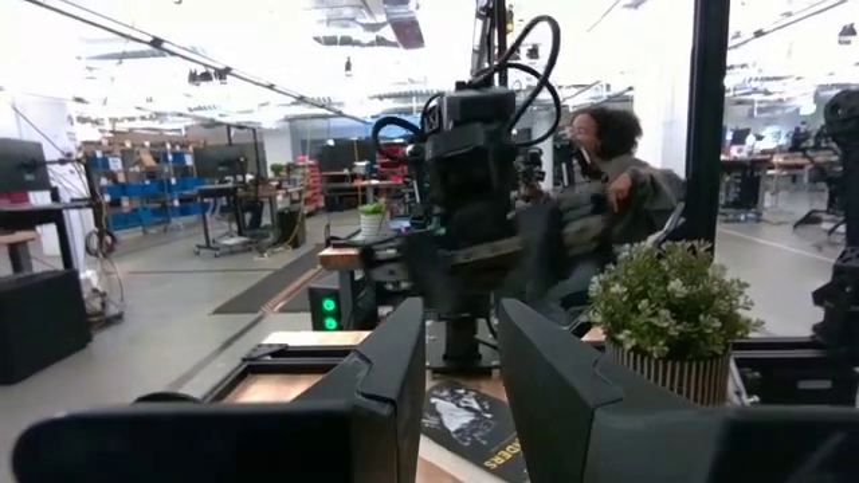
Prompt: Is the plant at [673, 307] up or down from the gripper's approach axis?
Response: Down.

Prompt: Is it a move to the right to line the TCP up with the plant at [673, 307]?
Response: Yes.

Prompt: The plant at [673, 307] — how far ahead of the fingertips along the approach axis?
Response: 32.3 cm.

